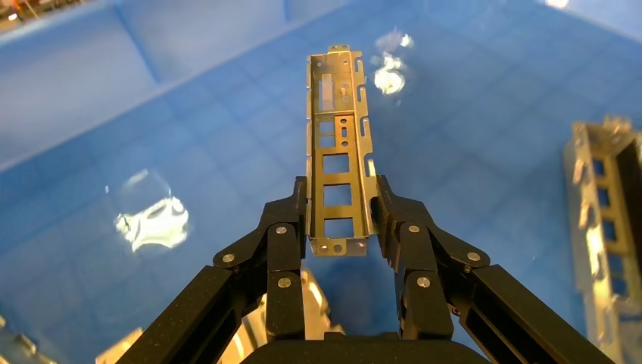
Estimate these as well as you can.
Q1. Along the viewing direction, how far away is the surface at (146, 308)? Report lengths in inches. Leave out the unit.
A1. 7.0

Q2. Tell me the distance from the viewpoint to the surface at (1, 117). Report lengths in inches. Leave out the unit.
A2. 8.5

Q3. In the actual world, the surface at (1, 117) is how far from the surface at (499, 156)? Report lengths in inches. Leave out the unit.
A3. 12.9

Q4. I want to know how far the surface at (607, 161) is from the surface at (17, 183). Report lengths in inches. Leave out the unit.
A4. 15.3

Q5. Depth of the surface at (499, 156) from the viewer? Report lengths in inches. Leave out the unit.
A5. 8.5

Q6. If you measured from the camera, how much farther would the surface at (519, 116) be than the surface at (607, 161)? Report lengths in inches. Leave out the unit.
A6. 1.3

Q7. How far does the surface at (17, 183) lie from the point of view of this shot? Report lengths in inches. Leave out the unit.
A7. 9.0

